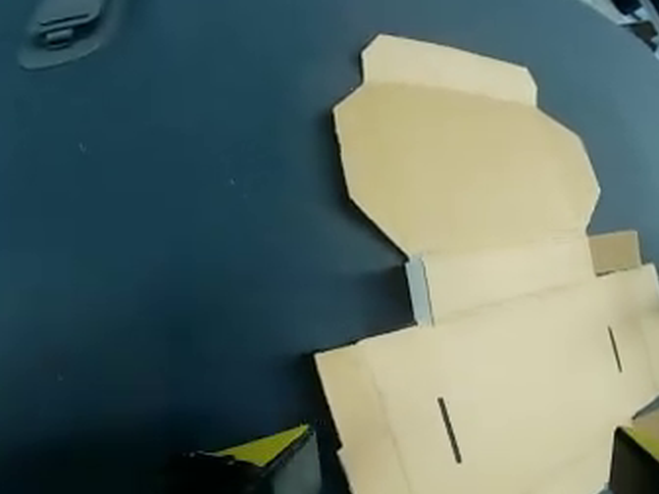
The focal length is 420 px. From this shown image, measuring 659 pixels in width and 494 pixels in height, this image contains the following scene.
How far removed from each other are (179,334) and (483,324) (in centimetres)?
19.1

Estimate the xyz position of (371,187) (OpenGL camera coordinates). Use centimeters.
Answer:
(2.6, 3.8, -26.2)

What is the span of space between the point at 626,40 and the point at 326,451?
78.7 cm

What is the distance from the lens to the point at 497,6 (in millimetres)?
393

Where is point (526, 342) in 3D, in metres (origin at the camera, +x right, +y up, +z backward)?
(0.140, -0.068, -0.266)

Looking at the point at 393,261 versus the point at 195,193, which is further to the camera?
the point at 393,261

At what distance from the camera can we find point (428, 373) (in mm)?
236

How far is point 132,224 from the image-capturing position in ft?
0.690

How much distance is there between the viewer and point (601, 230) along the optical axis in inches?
13.17

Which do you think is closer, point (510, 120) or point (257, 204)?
point (257, 204)

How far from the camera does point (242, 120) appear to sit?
0.249m

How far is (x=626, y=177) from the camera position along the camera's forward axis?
382mm

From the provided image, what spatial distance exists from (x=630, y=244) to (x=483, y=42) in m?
0.245

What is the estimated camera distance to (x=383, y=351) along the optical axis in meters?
0.231

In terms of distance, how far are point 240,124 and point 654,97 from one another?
663 millimetres

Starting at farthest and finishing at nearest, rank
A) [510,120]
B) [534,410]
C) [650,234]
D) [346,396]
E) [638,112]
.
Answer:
1. [638,112]
2. [650,234]
3. [510,120]
4. [534,410]
5. [346,396]

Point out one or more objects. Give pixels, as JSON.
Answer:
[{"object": "small grey metal phone stand", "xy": [71, 10]}]

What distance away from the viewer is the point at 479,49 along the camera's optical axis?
35.2 cm
